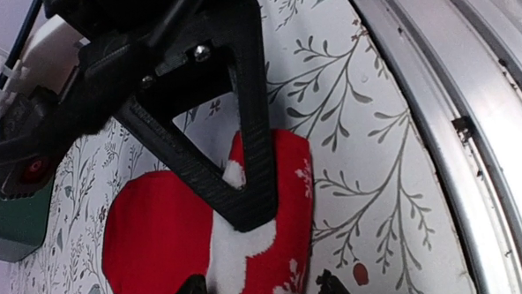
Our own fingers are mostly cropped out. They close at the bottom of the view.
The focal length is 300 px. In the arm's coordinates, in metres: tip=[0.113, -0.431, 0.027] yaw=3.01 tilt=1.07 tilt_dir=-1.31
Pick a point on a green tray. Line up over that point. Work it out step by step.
Green tray: pixel (13, 224)
Going straight down, the gripper lands at: (261, 289)
Offset right in the picture ≈ -0.361 m
Offset up in the picture ≈ 0.038 m
Picture right, in the arm's axes = (cos(yaw), sin(yaw)) = (cos(3.01), sin(3.01)) = (-0.991, 0.131)
Picture up, in the arm's axes = (-sin(yaw), cos(yaw)) = (-0.131, -0.991)
Move = offset right × picture right + offset up × picture up = -0.361 × (-0.991, 0.131) + 0.038 × (-0.131, -0.991) = (0.353, -0.085) m
Target = tip + move = (0.113, -0.431) + (0.353, -0.085) = (0.466, -0.516) m
Distance to move = √(0.353² + (-0.085)²) = 0.363 m
Lined up before moving (within 0.02 m)? 0.363 ≥ 0.02, so no
